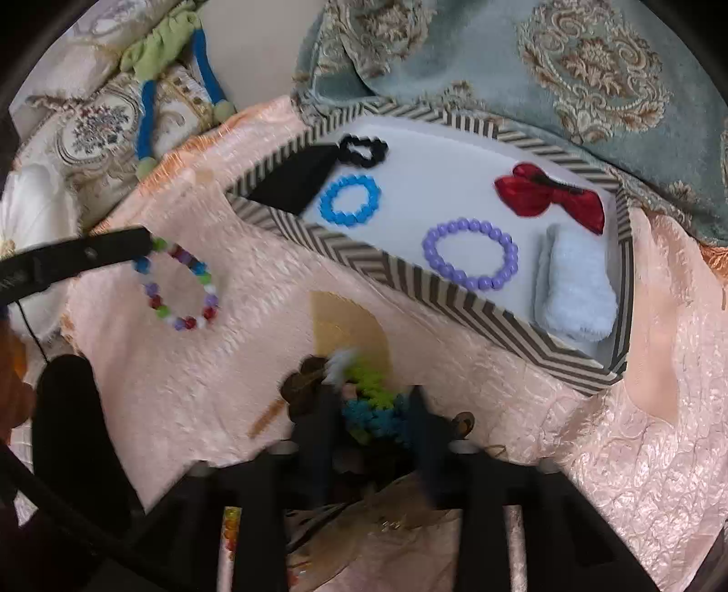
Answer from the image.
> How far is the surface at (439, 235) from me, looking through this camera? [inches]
7.7 in
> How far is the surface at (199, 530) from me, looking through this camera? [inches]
1.7 in
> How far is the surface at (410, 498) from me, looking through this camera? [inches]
3.5 in
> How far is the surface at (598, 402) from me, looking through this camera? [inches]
4.6 in
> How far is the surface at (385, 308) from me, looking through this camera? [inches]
6.9 in
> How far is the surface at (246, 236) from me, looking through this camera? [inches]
8.9 in
